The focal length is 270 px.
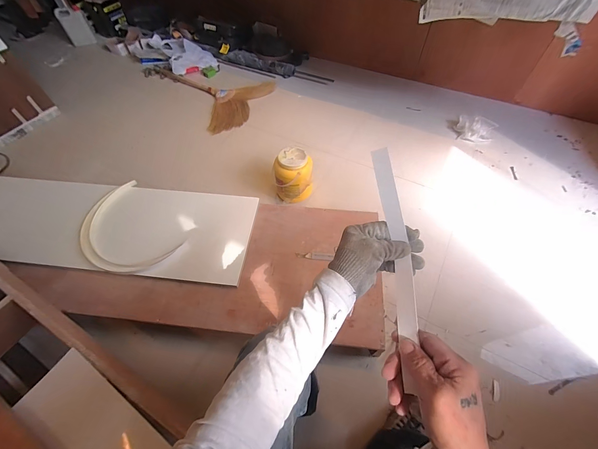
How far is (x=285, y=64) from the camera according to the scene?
1.730 m

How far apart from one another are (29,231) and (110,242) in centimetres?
25.4

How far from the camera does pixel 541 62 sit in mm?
1329

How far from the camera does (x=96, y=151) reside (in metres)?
1.790

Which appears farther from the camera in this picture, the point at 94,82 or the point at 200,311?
the point at 94,82

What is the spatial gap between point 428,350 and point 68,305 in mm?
1044

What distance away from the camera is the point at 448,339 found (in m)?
0.893

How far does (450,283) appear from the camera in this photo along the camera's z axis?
3.221ft

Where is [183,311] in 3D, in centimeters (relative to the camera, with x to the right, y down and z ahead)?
(-36.2, 27.3, 84.4)

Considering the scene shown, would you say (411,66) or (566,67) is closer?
(566,67)

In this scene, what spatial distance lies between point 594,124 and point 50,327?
7.879 ft

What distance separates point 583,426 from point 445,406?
0.955 m

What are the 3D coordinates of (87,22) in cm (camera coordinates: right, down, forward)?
(-155.0, -148.0, 197.1)

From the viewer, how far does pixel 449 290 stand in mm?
969

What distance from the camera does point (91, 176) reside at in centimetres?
180.6

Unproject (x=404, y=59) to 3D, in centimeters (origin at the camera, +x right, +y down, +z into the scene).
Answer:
(64.9, -101.2, 165.6)

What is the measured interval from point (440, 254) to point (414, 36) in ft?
4.164

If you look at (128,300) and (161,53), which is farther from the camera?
(161,53)

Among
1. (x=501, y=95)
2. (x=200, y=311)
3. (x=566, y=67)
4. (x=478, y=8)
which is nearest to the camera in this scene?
(x=200, y=311)

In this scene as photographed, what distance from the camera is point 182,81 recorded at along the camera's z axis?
177.0 centimetres

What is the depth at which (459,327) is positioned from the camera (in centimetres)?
90.8

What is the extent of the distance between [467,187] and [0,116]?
2.371 meters

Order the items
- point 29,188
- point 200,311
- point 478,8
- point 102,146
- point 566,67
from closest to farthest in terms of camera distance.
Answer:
point 200,311 < point 478,8 < point 29,188 < point 566,67 < point 102,146
